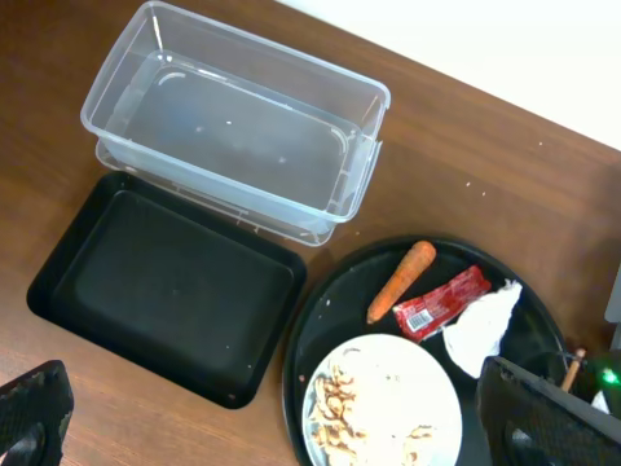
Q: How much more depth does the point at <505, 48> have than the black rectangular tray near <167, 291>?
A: 0.110 m.
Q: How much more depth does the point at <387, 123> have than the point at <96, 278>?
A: 0.145 m.
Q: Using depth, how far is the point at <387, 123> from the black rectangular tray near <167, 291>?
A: 0.388 m.
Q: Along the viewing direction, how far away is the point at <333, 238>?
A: 0.554 m.
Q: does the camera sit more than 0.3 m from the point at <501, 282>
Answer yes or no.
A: Yes.
